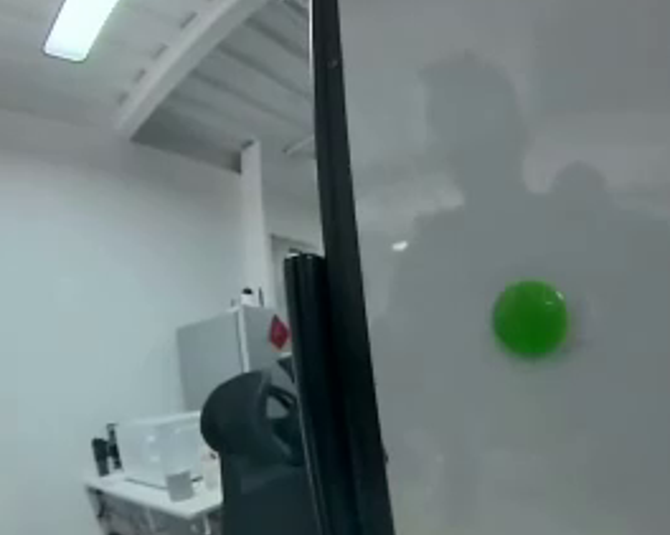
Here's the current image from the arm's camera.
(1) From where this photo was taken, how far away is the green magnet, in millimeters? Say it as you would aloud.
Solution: One hundred forty-six millimetres
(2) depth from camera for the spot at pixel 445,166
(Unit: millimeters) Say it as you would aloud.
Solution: One hundred ninety millimetres
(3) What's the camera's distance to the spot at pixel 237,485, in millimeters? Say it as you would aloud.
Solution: Eight hundred twenty-five millimetres
